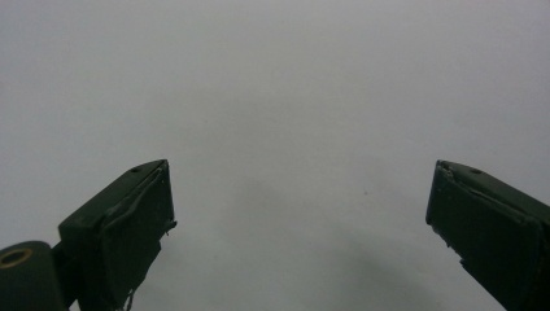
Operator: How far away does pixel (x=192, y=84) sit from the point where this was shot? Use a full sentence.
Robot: From the viewpoint of this photo, pixel (x=192, y=84) is 16.9 centimetres away.
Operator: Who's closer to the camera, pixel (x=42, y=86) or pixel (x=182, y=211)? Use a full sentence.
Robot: When pixel (x=42, y=86) and pixel (x=182, y=211) are compared by distance to the camera, the closer is pixel (x=182, y=211).
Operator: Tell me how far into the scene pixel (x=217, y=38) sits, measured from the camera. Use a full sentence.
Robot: Pixel (x=217, y=38) appears at a camera distance of 19.2 centimetres.
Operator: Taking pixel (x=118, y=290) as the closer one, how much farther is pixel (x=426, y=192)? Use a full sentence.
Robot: The depth of pixel (x=426, y=192) exceeds that of pixel (x=118, y=290) by 7.9 centimetres.
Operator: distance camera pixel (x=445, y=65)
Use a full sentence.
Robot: Measured from the camera, pixel (x=445, y=65) is 19.0 centimetres away.
